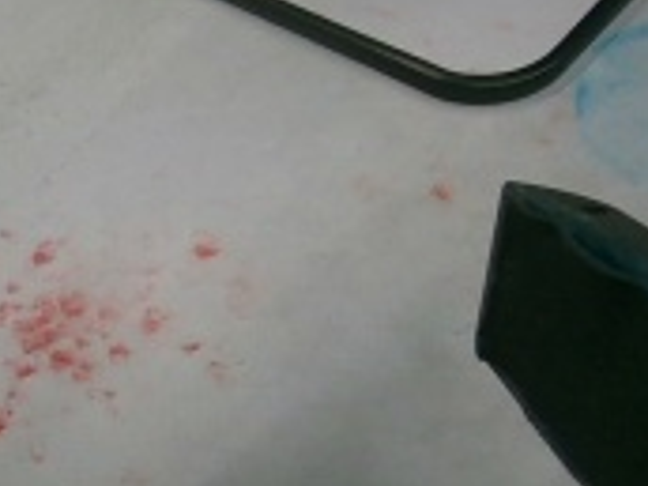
[request] checking depth order, the spot at column 299, row 442 or the spot at column 604, row 397 nearer the camera?
[reply] spot at column 604, row 397
[request] How far does the spot at column 13, row 480 lie from the point of view of this shot? [centimetres]
[reply] 12.6
[request] Please report the distance between the lens and the spot at column 288, row 92. [centimetres]
[reply] 17.9
[request] Checking: how far is the spot at column 299, row 442 from the spot at column 604, row 371? [centimetres]
[reply] 5.3
[request] From the spot at column 288, row 92, how far is the spot at column 261, row 47? [centimetres]
[reply] 1.6
[request] How far off is the spot at column 604, row 371 from whoever took this picture? [centimetres]
[reply] 9.4
[request] please estimate depth for the spot at column 227, row 461
[centimetres]
[reply] 12.9
